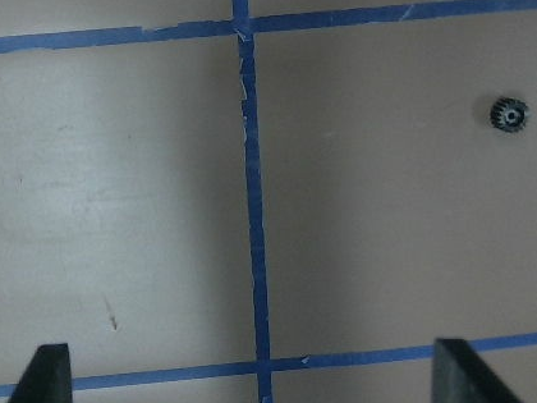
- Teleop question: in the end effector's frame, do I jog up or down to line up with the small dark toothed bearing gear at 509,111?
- up
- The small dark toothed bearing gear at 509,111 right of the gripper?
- yes
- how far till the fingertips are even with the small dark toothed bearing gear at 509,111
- 0.23 m
